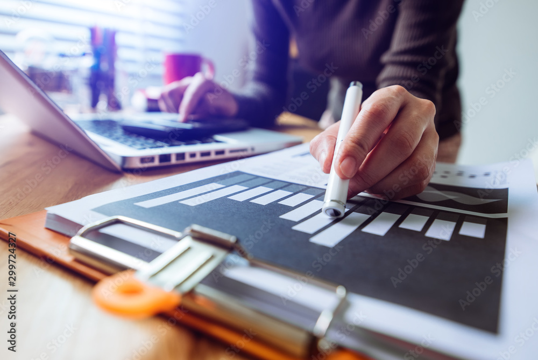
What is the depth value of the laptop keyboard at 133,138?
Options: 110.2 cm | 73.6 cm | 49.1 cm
49.1 cm
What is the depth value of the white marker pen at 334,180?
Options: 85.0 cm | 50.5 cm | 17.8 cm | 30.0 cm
30.0 cm
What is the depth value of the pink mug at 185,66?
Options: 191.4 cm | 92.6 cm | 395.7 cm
92.6 cm
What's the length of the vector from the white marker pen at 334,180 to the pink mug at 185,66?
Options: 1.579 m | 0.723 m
0.723 m
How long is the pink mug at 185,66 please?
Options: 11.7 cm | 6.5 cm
11.7 cm
